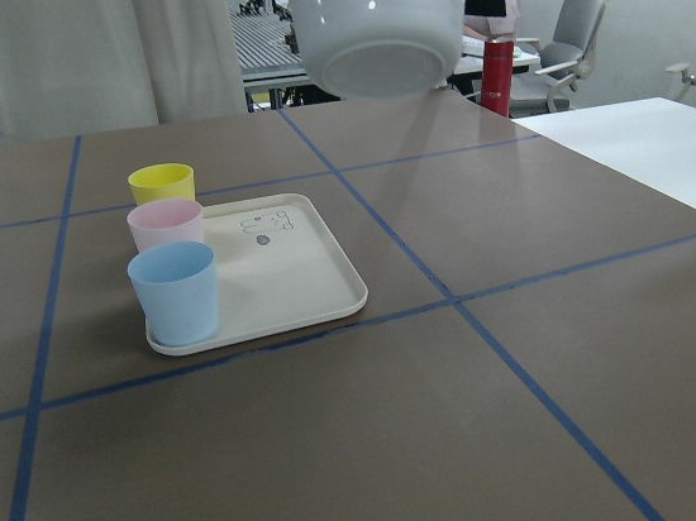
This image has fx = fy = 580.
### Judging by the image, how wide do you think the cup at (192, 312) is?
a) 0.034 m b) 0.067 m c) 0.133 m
b

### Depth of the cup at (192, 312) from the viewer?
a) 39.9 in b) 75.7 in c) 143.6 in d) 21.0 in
d

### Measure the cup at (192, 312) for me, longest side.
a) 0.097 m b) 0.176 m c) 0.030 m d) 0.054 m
a

